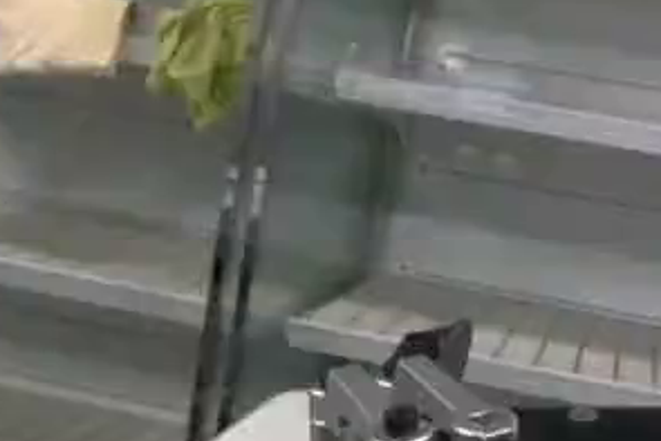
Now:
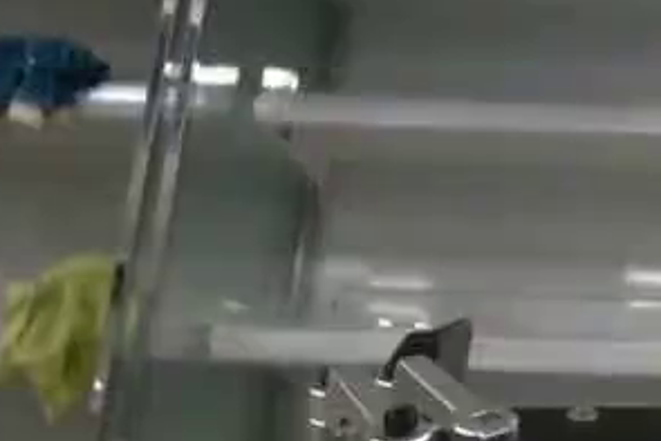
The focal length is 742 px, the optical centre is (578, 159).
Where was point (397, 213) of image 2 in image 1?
out of view
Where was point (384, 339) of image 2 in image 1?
[491, 101]
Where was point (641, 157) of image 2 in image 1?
out of view
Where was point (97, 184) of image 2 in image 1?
out of view
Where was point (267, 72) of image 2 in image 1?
out of view
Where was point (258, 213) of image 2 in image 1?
out of view
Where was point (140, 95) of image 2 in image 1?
out of view
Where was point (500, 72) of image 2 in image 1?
out of view
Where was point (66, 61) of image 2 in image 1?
out of view
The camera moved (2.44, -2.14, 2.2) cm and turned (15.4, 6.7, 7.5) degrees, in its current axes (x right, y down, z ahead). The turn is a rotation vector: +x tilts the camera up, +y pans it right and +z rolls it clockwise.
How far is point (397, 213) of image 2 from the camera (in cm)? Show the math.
Match in image 1: out of view, so can't triangulate
Depth ≈ 142.8 cm
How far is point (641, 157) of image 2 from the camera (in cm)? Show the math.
Match in image 1: out of view, so can't triangulate
Depth ≈ 127.5 cm
